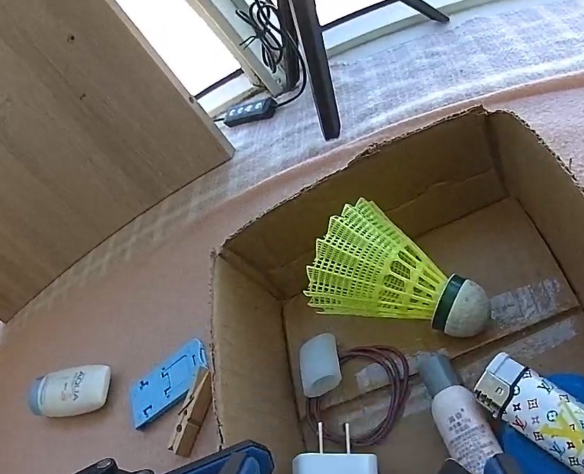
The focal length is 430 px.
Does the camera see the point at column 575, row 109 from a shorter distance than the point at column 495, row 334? nope
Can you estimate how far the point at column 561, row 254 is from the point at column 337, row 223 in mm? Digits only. 106
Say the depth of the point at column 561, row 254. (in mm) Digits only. 175
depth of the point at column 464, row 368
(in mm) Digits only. 179
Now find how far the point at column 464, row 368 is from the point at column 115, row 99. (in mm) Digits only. 385
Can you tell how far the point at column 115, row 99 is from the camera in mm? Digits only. 390
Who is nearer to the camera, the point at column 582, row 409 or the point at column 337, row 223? point at column 582, row 409
